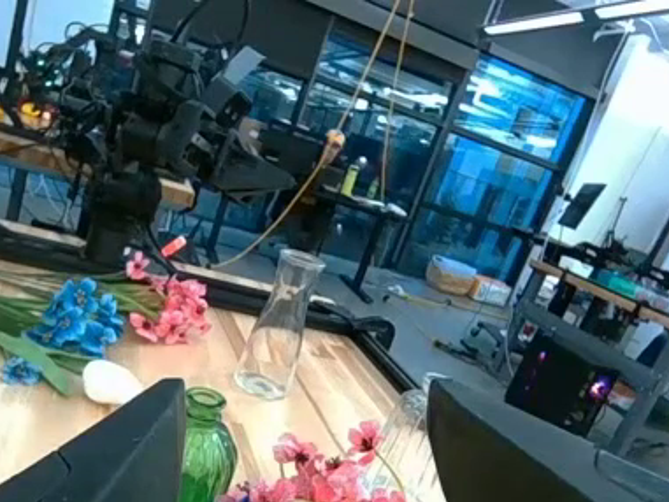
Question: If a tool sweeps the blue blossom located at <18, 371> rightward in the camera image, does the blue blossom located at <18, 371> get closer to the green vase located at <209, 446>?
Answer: Yes

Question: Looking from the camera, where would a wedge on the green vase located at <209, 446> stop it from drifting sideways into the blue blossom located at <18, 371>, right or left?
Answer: Left

